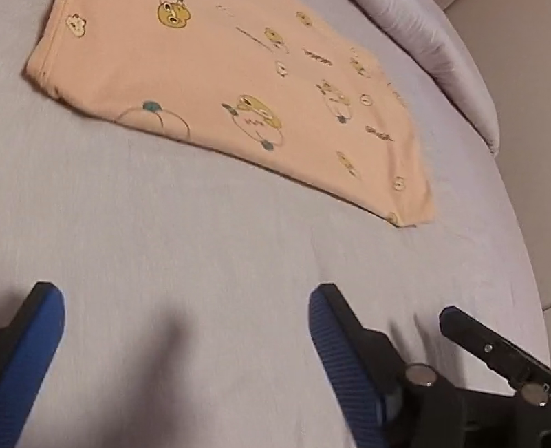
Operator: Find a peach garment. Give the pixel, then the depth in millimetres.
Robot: (225, 76), 259 mm
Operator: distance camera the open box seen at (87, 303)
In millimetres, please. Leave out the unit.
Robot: Not found
